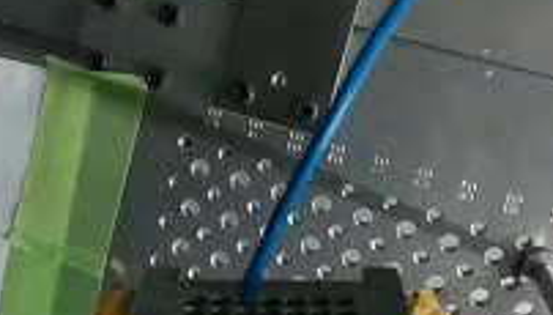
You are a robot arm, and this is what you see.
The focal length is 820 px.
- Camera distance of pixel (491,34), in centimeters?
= 35.8
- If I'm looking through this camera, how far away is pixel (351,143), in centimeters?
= 37.4
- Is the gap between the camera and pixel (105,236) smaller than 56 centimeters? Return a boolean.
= true
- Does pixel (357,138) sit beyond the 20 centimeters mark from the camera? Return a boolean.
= true
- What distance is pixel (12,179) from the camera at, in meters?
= 0.407
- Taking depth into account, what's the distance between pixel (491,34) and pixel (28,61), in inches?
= 8.5
